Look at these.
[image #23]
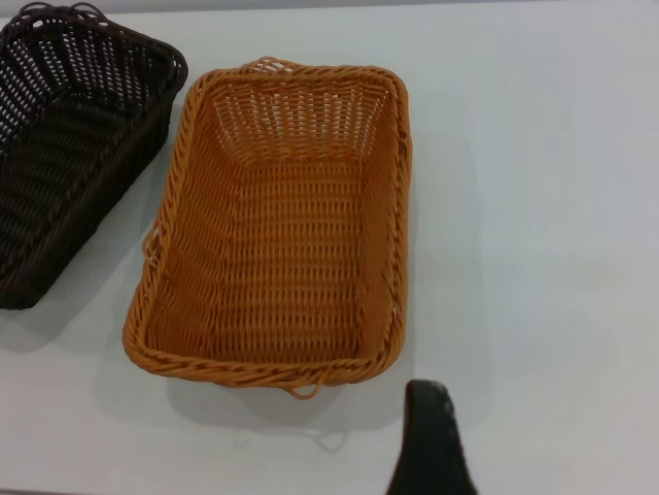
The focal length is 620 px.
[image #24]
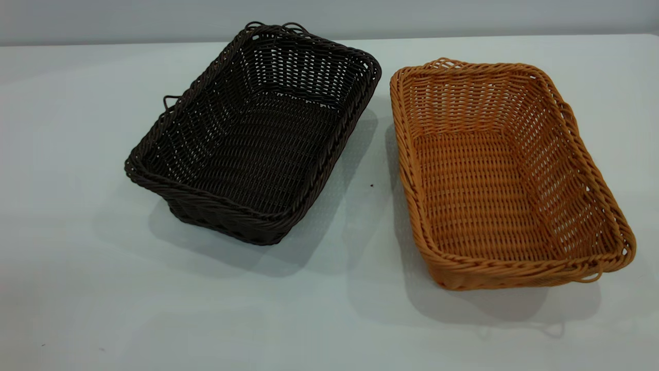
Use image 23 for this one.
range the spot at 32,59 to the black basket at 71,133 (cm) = 9
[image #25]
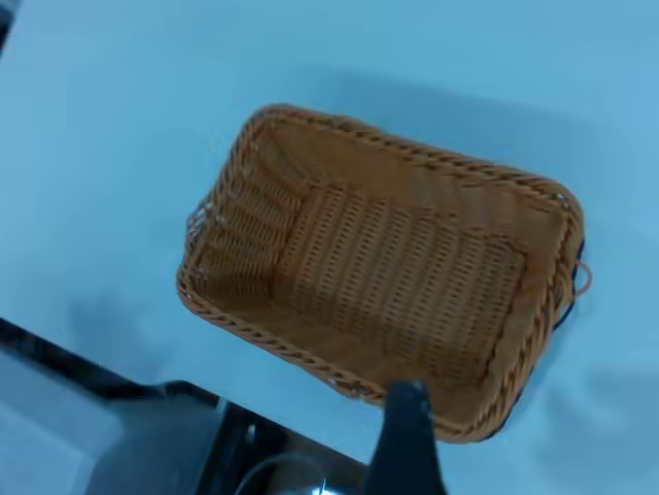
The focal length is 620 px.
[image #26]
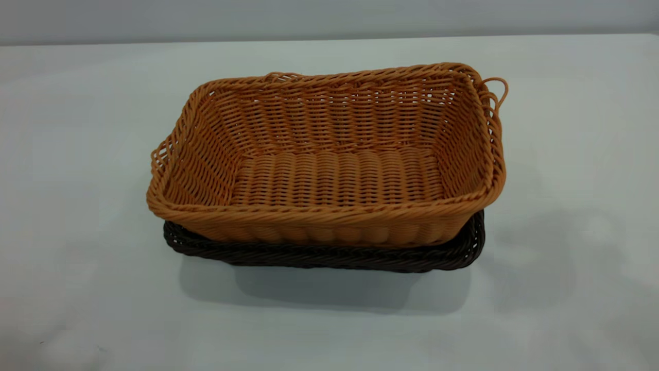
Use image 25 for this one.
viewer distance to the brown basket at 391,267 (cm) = 61
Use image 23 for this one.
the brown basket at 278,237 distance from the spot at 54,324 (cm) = 20
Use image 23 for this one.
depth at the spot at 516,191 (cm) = 55
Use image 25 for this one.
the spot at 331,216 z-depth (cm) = 64
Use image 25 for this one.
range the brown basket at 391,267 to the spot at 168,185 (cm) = 29
